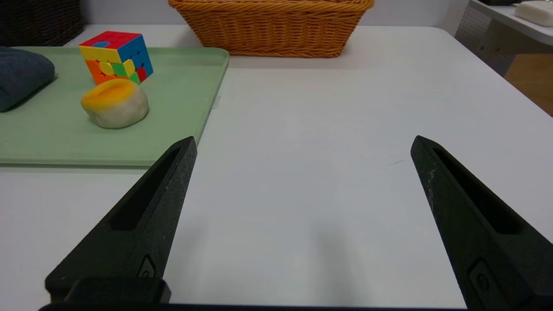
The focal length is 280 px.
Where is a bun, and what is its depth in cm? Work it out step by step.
Pixel: (115, 104)
Edges: (104, 82), (127, 126)
Size in pixels = √((127 - 104)² + (126 - 82)²) = 50 px
True size ≈ 5.1 cm
Depth = focal length × true size / size in pixels = 280 × 5.1 / 50 = 28.6 cm
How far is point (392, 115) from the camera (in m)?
0.323
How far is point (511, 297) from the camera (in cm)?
6.2
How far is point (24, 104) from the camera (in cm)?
34.0
